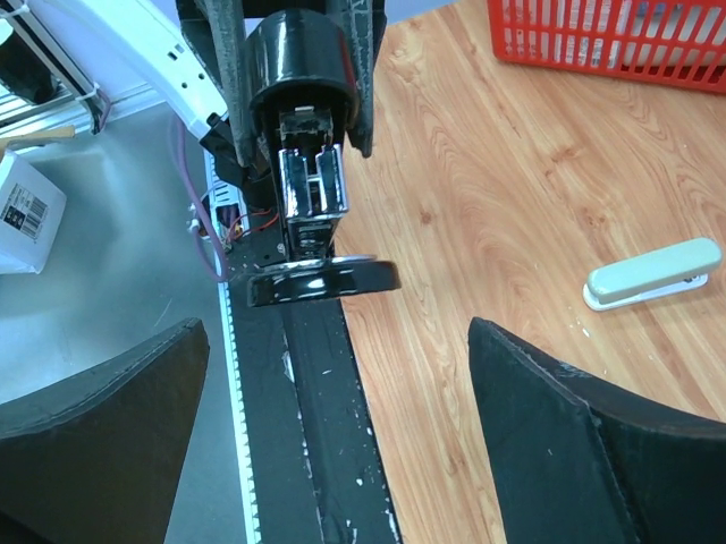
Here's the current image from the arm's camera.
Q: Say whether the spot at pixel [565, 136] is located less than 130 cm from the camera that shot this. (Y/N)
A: Y
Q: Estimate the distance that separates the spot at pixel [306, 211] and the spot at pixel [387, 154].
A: 50.0 cm
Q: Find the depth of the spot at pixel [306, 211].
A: I'd estimate 11.9 cm.
